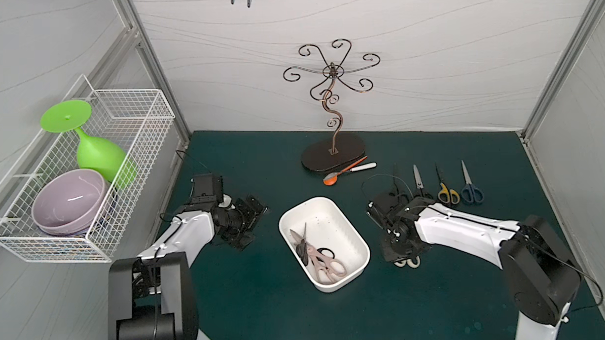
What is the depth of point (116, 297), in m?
0.46
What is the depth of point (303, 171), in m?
1.16
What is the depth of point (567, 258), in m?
0.52
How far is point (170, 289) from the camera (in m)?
0.46
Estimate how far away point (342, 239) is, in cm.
98.4
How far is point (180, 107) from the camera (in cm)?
116.9
